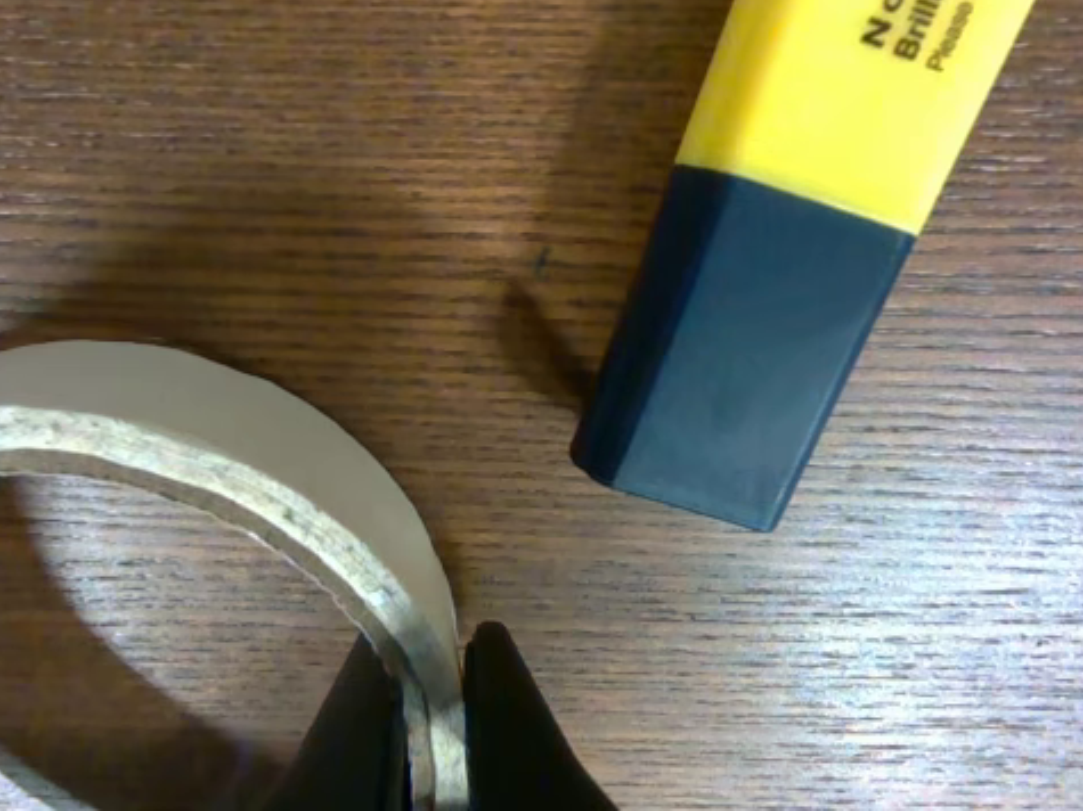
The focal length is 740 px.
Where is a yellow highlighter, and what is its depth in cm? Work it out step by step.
Pixel: (851, 74)
Edge pixels: (675, 166), (897, 274)
Span in the image = √((897 − 675)² + (274 − 166)²) = 247 px
Real span ≈ 2.5 cm
Depth = focal length × real span ÷ span in the image = 740 × 2.5 ÷ 247 = 7.5 cm
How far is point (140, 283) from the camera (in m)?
0.091
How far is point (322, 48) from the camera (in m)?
0.083
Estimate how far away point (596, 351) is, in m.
0.092
